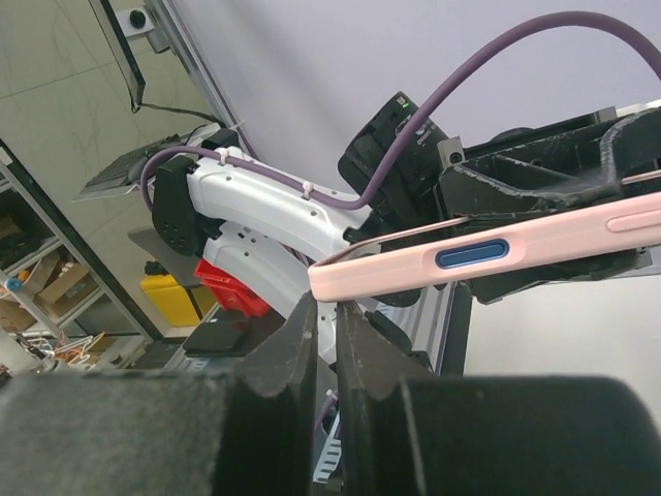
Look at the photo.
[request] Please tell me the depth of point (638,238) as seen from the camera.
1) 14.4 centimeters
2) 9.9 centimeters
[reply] 2
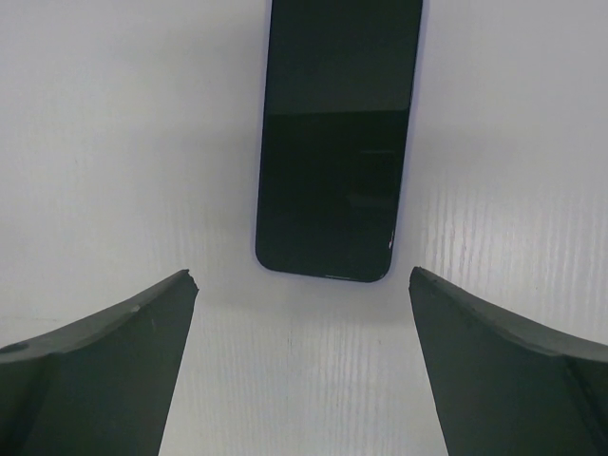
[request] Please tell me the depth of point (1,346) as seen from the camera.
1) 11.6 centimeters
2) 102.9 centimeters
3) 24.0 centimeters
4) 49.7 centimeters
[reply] 3
